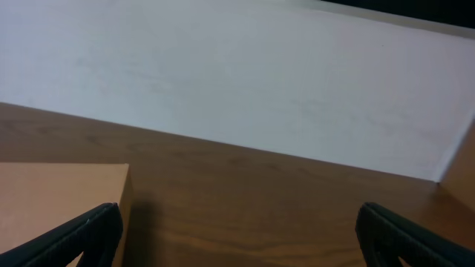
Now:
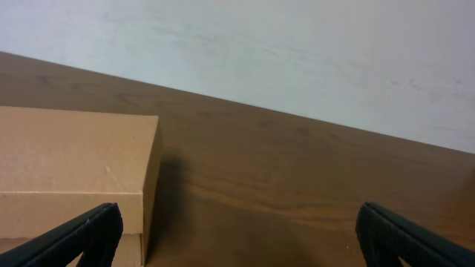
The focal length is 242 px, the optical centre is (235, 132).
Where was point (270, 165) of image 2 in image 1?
[242, 204]
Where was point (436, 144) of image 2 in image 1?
[395, 172]
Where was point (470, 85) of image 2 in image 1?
[414, 120]
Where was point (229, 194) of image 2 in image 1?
[201, 237]
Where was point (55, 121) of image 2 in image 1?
[20, 175]
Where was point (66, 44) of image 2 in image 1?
[36, 88]
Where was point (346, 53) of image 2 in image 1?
[308, 94]
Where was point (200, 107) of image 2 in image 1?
[173, 147]
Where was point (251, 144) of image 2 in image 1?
[224, 183]
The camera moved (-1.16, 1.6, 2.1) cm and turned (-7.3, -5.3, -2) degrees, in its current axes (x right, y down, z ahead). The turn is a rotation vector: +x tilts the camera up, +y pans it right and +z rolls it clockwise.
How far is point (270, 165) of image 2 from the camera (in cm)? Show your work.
Same point in image 1: (242, 204)
Lens distortion: small
Corrected for the turn = (242, 204) rotated by (7.3, 5.3, 2) degrees = (262, 172)
Shift in x = 262 - 270 = -8 px, too small to triangulate
Estimated depth ~ 41.8 cm
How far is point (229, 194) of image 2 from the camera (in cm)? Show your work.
Same point in image 1: (201, 237)
Lens distortion: small
Corrected for the turn = (201, 237) rotated by (7.3, 5.3, 2) degrees = (222, 201)
Shift in x = 222 - 229 = -7 px, too small to triangulate
Estimated depth ~ 34.2 cm
